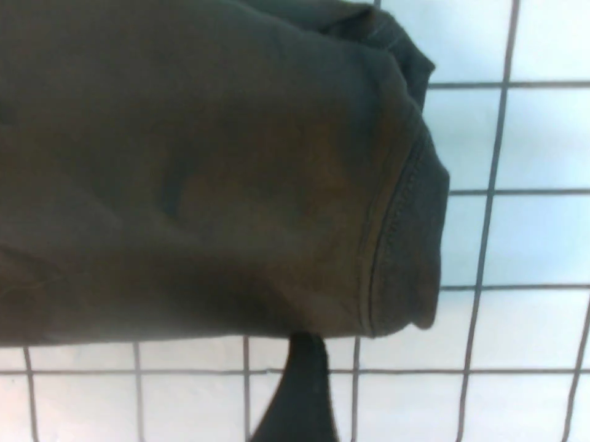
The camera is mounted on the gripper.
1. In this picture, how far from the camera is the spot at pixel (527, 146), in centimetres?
21.3 cm
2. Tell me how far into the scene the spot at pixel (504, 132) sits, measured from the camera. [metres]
0.211 m
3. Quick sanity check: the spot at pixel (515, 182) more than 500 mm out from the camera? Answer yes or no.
no
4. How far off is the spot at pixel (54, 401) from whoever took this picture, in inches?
9.7 in
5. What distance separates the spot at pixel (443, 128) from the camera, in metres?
0.210 m
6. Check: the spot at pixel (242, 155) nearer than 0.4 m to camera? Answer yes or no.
yes
